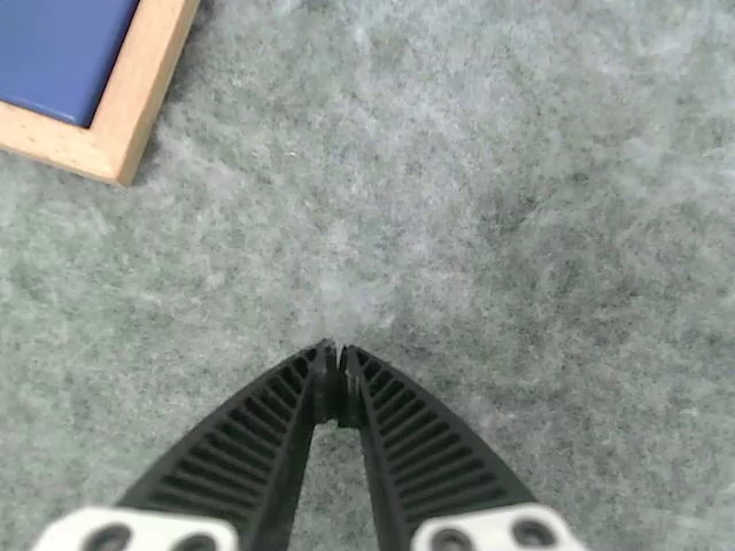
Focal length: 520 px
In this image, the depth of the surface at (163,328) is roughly 5.1 in.
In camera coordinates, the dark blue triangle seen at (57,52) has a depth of 4.9 in.
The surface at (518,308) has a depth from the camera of 5.7 in.
